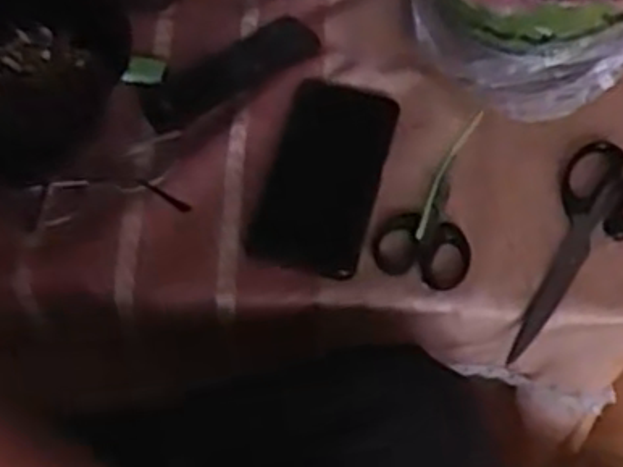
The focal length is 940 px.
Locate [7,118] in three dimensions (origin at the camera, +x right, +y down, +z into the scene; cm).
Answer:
(-21.3, -7.9, 66.4)

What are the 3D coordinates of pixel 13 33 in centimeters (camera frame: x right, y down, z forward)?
(-21.5, -14.3, 68.8)

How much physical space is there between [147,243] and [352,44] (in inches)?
9.34

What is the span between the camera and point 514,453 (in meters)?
0.756

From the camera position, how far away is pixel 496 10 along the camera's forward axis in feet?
2.040

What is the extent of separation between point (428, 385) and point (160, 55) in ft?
1.144

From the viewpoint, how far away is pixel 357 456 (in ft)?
1.729

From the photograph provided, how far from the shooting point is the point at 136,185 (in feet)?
2.141

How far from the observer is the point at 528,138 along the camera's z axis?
696 millimetres

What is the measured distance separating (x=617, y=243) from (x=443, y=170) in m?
0.131

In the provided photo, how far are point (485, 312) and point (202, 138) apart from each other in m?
0.233

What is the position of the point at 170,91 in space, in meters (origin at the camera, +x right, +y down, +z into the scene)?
(-0.104, -0.103, 0.699)

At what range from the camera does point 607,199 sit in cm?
66.6

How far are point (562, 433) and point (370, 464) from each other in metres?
0.246

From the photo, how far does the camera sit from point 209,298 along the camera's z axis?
610 millimetres

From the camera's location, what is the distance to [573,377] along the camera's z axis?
2.184ft

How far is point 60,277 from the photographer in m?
0.619

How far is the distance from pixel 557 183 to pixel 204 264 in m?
0.259
